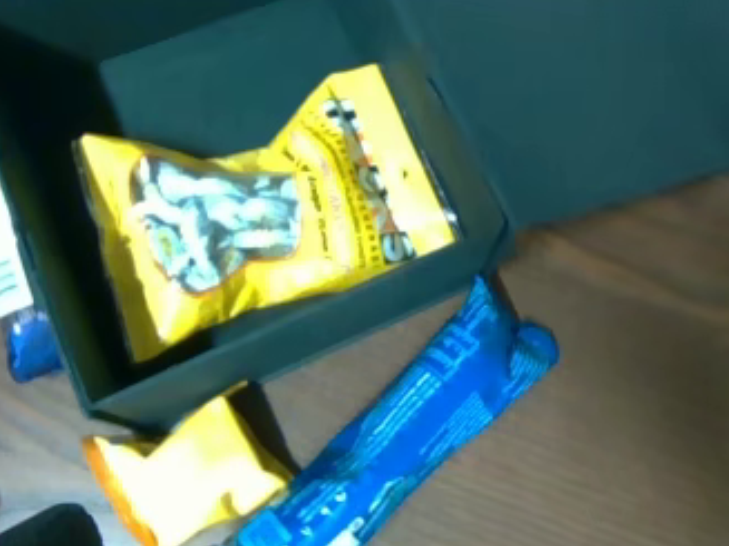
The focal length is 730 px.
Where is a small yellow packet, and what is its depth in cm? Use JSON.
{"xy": [192, 482], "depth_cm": 30.5}
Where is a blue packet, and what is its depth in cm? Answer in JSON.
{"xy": [491, 355], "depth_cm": 31.8}
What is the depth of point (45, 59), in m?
0.356
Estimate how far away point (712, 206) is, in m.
0.396
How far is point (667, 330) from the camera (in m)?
0.375
